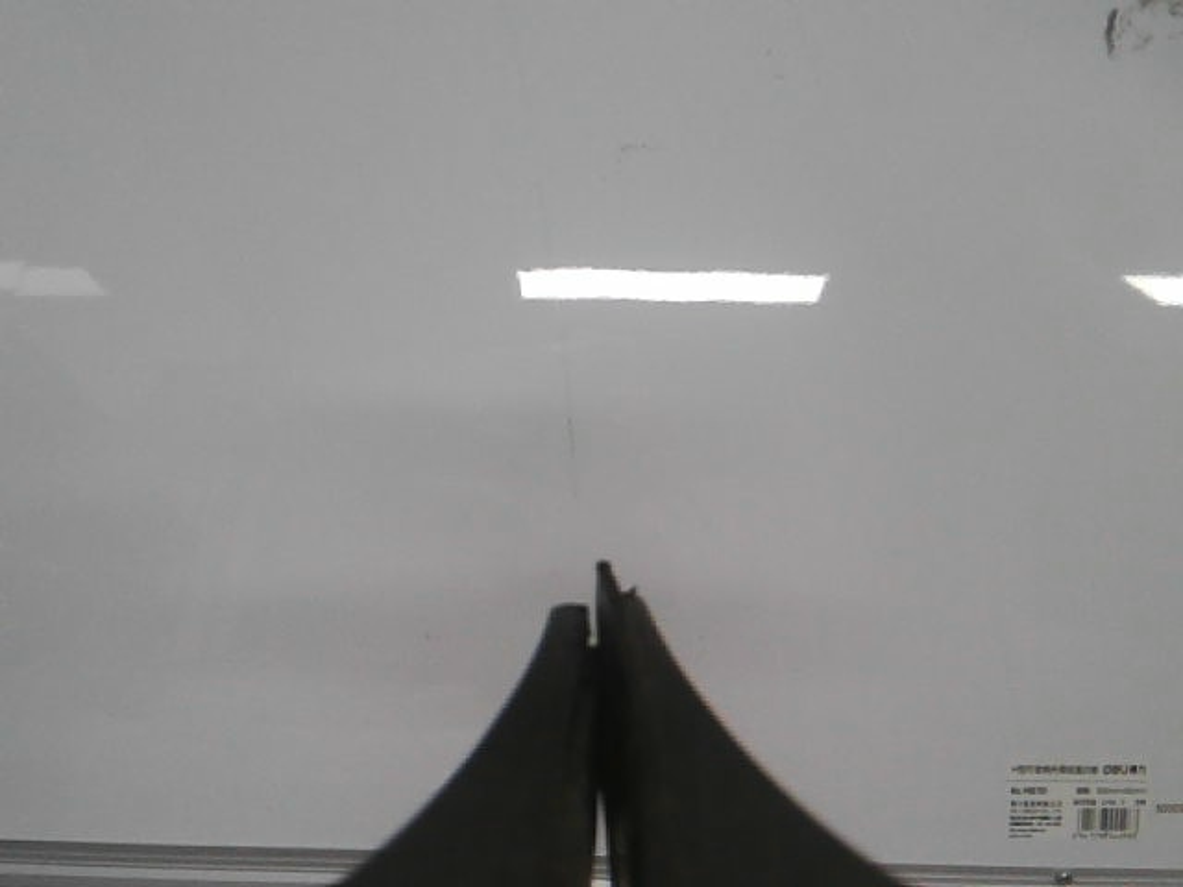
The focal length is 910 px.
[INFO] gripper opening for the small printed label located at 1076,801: 3 centimetres
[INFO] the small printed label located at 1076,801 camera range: 33 centimetres
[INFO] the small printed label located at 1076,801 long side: 5 centimetres
